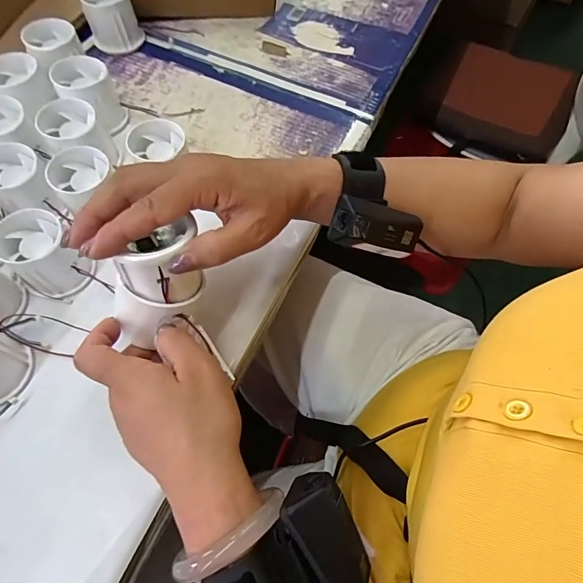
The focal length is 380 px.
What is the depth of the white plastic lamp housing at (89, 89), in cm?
38.2
